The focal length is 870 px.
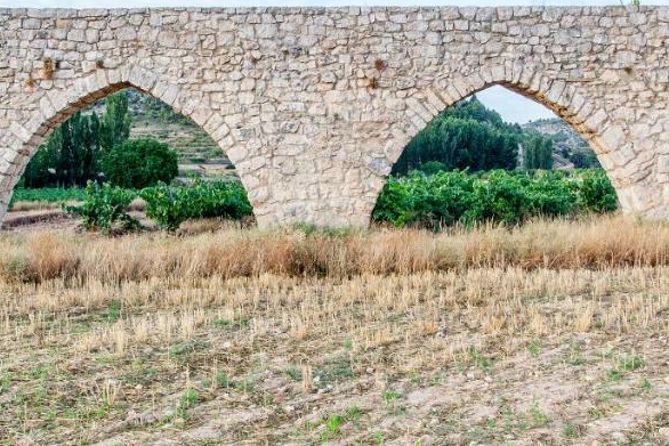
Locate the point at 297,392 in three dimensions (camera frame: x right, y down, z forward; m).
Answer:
(-0.21, 0.93, 4.87)

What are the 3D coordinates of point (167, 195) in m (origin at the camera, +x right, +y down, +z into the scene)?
(-2.69, -0.45, 13.90)

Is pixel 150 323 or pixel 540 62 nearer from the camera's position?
pixel 150 323

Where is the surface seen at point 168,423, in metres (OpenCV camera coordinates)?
(-0.83, 1.00, 4.39)

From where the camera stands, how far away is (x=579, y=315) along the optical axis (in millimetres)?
6408

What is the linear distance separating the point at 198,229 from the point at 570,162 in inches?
1166

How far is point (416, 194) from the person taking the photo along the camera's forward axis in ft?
44.1

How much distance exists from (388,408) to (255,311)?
8.71 ft

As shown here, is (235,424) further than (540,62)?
No

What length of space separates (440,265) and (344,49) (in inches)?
133

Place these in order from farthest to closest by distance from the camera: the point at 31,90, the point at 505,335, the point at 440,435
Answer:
the point at 31,90 > the point at 505,335 > the point at 440,435

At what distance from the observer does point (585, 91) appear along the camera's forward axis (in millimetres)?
11101

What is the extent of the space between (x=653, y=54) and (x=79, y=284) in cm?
761

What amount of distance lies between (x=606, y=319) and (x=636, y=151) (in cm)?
552

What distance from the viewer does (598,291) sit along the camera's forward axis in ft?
24.4

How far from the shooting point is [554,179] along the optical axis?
18485mm

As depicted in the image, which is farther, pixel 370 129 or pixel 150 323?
pixel 370 129

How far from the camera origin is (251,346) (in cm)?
592

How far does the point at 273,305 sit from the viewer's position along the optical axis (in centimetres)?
729

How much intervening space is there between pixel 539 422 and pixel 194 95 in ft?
24.8

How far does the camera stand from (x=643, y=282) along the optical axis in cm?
784

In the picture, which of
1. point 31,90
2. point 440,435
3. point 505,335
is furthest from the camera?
point 31,90

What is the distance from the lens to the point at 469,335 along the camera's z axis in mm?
6069
